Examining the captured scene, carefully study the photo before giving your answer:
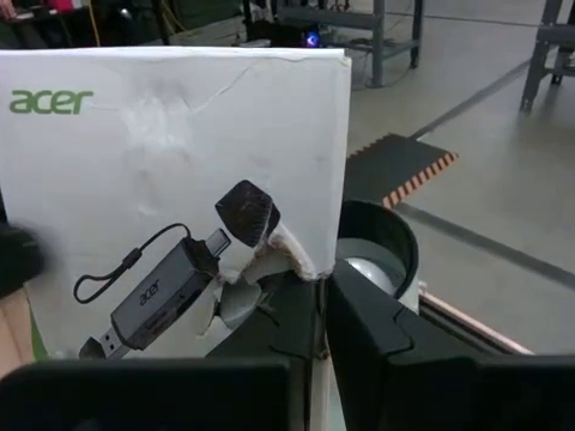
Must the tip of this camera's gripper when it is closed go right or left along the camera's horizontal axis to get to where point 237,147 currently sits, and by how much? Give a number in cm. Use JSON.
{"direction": "left", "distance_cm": 2.3}

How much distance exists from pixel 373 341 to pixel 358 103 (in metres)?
3.098

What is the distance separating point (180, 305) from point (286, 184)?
44 millimetres

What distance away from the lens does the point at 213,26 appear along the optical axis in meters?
4.988

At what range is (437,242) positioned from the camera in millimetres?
1729

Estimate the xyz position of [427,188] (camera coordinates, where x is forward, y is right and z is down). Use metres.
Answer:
(2.044, 0.733, -0.142)

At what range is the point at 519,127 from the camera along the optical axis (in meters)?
2.438

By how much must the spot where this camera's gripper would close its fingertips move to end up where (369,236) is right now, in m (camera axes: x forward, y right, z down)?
(0.183, 0.050, -0.002)

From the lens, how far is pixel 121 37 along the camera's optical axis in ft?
13.377

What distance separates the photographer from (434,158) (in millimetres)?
2230

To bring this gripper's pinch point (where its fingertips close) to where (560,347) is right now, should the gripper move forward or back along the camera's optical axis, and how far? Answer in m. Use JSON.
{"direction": "forward", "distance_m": 1.170}

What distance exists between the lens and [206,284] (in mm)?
103

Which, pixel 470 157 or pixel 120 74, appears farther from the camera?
pixel 470 157

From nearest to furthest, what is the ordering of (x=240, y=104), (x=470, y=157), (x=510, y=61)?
(x=240, y=104) < (x=470, y=157) < (x=510, y=61)

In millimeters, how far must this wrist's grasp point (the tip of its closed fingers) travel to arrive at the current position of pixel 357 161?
2249

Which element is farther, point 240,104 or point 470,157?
point 470,157

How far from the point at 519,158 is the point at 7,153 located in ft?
8.200

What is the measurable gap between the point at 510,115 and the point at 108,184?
299.2 cm

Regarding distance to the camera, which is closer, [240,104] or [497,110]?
[240,104]

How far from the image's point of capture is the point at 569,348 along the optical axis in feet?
4.173

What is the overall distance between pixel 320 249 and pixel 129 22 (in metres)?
4.714

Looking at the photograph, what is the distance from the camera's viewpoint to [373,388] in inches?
2.64

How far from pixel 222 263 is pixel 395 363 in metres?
0.056

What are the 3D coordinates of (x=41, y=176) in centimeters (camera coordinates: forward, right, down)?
(9.9, -6.3, -1.0)

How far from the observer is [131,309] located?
0.107 m

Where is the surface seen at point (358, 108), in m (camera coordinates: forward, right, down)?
(2.909, 0.533, -0.803)

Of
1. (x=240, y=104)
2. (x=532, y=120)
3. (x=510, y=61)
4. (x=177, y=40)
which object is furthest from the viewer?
(x=177, y=40)
